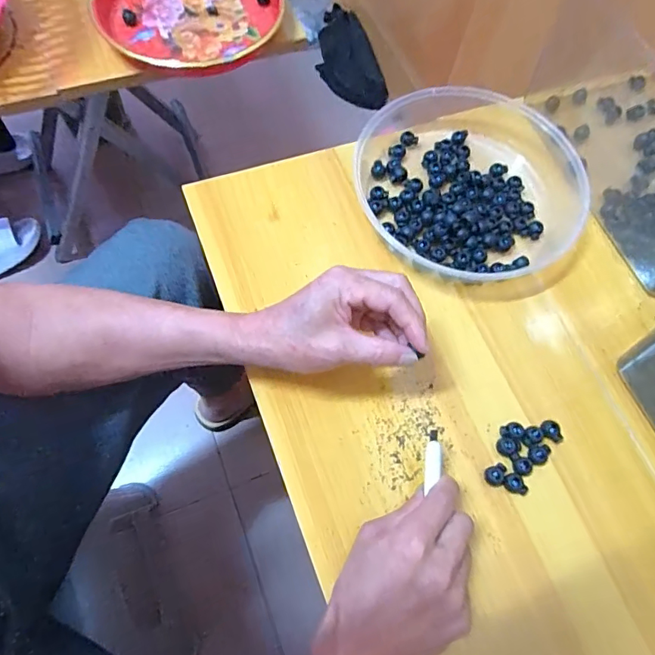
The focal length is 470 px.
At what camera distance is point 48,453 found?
1.389 ft

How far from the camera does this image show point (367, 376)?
16.31 inches

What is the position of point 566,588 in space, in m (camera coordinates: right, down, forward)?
(0.185, 0.202, 0.352)

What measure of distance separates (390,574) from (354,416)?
0.443 ft

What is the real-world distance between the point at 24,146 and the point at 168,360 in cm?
101.5

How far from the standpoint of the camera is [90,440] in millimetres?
435

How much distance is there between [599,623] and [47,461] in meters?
0.481

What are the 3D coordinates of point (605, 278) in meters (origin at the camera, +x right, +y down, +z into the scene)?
(0.280, -0.048, 0.475)

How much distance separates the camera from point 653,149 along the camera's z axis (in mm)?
538

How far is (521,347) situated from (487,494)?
0.141 m

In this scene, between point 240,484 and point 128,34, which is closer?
point 128,34

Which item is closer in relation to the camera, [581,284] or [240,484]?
[581,284]

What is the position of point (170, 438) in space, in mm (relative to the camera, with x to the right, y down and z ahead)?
(-305, 217, 902)

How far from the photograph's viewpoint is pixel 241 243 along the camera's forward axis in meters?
0.477

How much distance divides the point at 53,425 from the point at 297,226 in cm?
29.6

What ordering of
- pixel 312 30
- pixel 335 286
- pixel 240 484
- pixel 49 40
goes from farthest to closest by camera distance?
1. pixel 312 30
2. pixel 240 484
3. pixel 49 40
4. pixel 335 286

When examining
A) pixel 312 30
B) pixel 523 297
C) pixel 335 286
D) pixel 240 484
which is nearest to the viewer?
pixel 335 286

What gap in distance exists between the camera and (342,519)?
14.86 inches

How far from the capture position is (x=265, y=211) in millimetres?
475

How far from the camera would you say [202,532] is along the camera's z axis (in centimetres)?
81.1

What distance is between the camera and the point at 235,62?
0.538 meters

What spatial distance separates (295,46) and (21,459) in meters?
0.548

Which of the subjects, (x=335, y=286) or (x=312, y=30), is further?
(x=312, y=30)
